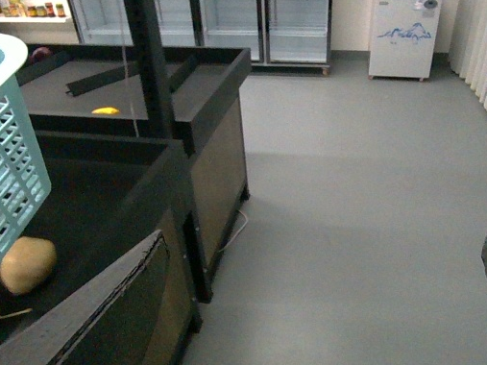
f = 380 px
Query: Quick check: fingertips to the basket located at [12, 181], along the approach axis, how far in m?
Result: Roughly 0.222 m
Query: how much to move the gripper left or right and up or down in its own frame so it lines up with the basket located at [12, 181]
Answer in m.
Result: 0.268 m left, 0.132 m down
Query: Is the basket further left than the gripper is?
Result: Yes
